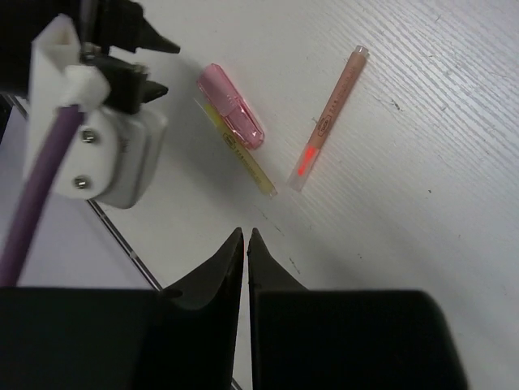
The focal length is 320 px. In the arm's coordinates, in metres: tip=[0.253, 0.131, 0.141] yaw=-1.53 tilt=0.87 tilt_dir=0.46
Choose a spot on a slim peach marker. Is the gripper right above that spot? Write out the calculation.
Slim peach marker: at (353, 67)
Where the gripper would land: (319, 204)
Error right in the picture ≈ 0.025 m
Error up in the picture ≈ 0.105 m
Picture right, in the arm's axes = (cos(yaw), sin(yaw)) = (cos(-1.53), sin(-1.53)) = (0.041, -0.999)
Picture up, in the arm's axes = (-sin(yaw), cos(yaw)) = (0.999, 0.041)
Move = error right * picture right + error up * picture up = 0.025 * (0.041, -0.999) + 0.105 * (0.999, 0.041) = (0.106, -0.021) m
Target = tip + move = (0.253, 0.131) + (0.106, -0.021) = (0.359, 0.110) m
Length of the move = sqrt(0.106^2 + (-0.021)^2) = 0.108 m
Lined up (within 0.02 m)? 0.108 >= 0.02, so no
